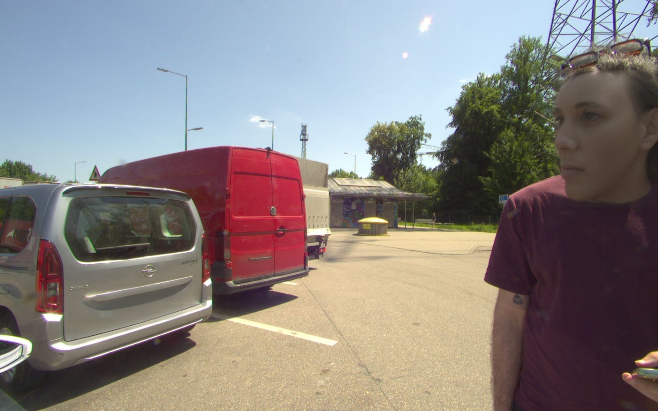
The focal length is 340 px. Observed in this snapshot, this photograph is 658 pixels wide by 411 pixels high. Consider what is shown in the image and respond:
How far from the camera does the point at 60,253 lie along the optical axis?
9.01ft

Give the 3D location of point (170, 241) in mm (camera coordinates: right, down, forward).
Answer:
(-1704, 302, 3599)

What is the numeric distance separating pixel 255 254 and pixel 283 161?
5.37 feet

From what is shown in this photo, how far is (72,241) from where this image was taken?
2801 millimetres

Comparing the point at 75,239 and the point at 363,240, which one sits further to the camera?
the point at 363,240

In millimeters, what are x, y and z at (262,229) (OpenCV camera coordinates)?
(-1055, 274, 5299)

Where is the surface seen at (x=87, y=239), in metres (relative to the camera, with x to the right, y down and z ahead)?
(-2.18, 0.24, 3.03)

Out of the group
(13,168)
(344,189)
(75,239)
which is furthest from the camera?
(13,168)

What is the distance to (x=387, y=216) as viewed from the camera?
1196 inches

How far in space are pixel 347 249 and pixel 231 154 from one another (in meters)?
9.92

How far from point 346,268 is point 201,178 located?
17.1 feet

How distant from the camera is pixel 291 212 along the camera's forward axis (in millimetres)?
5901

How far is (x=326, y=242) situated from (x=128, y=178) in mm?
5084

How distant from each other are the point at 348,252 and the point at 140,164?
8.57 m

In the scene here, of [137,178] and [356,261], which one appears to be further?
[356,261]

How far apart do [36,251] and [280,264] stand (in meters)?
3.34

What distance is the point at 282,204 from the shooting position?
18.7ft

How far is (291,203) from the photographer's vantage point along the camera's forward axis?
233 inches

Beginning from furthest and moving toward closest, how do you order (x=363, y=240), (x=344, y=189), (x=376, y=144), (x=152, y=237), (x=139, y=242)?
1. (x=376, y=144)
2. (x=344, y=189)
3. (x=363, y=240)
4. (x=152, y=237)
5. (x=139, y=242)

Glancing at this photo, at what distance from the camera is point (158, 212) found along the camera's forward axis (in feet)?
14.0

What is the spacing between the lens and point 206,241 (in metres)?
4.15

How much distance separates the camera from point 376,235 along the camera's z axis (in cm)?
2074

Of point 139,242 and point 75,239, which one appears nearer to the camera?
point 75,239
